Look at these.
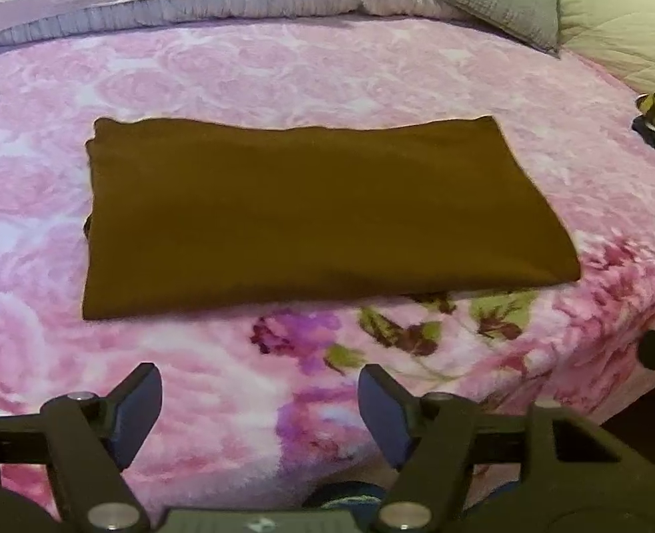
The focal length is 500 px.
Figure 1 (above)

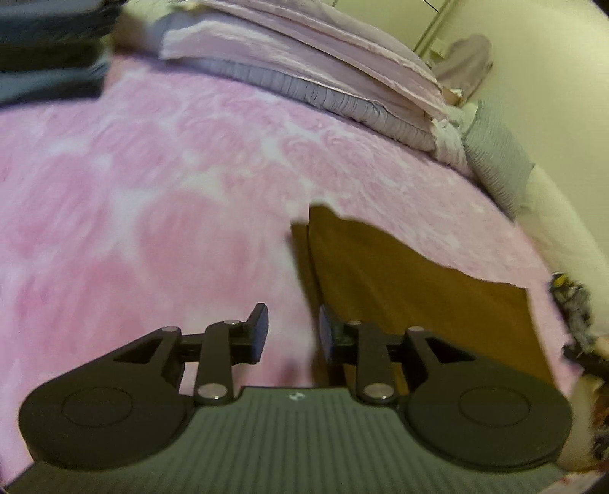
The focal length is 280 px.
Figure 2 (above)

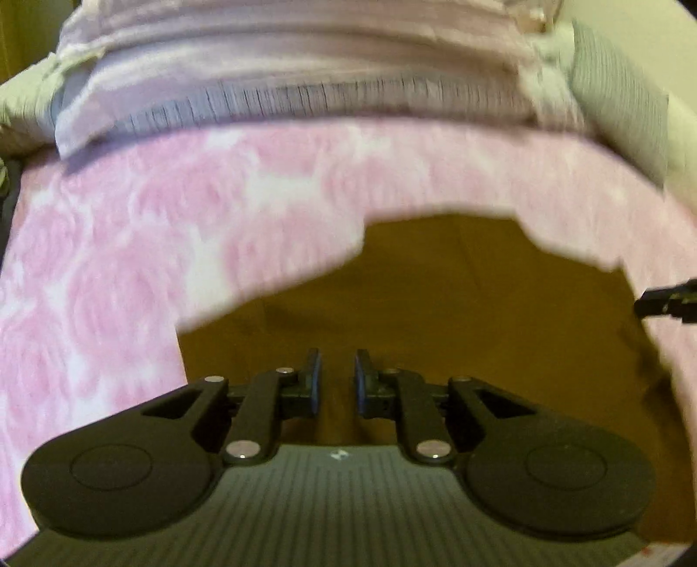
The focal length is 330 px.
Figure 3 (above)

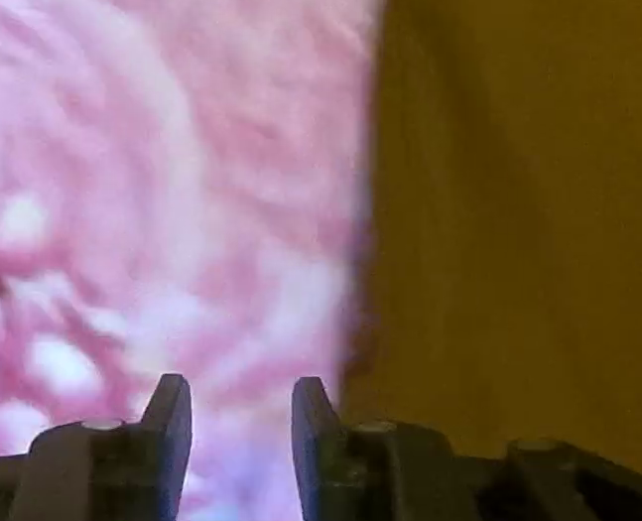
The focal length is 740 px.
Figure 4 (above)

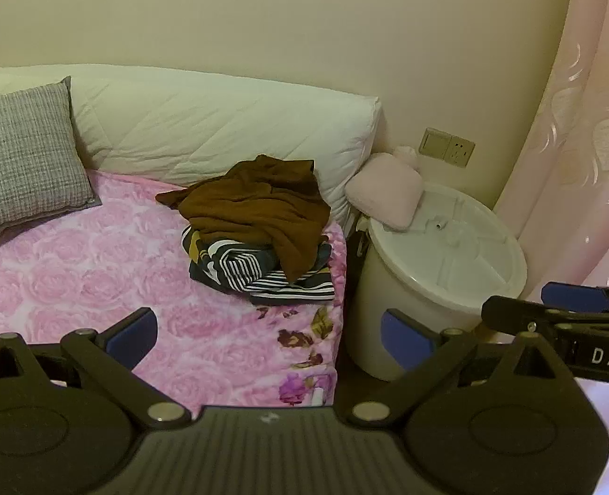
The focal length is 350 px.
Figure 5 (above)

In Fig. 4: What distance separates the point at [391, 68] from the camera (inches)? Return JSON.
{"value_in": 9.5}

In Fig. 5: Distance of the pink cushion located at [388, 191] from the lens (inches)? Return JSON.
{"value_in": 34.4}

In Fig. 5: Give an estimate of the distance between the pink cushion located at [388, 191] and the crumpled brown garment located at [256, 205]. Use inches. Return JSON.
{"value_in": 13.6}

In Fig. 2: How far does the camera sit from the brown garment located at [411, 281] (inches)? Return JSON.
{"value_in": 10.2}

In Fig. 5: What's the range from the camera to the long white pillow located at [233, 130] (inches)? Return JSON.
{"value_in": 32.5}

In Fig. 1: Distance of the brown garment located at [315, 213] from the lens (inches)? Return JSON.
{"value_in": 16.5}

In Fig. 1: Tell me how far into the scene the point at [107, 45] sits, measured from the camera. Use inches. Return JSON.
{"value_in": 27.7}

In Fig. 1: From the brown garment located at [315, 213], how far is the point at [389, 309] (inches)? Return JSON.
{"value_in": 4.2}

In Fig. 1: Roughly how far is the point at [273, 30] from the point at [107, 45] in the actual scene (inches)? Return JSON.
{"value_in": 11.9}

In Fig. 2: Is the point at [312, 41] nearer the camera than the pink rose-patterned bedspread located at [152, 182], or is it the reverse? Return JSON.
{"value": "pink rose-patterned bedspread located at [152, 182]"}

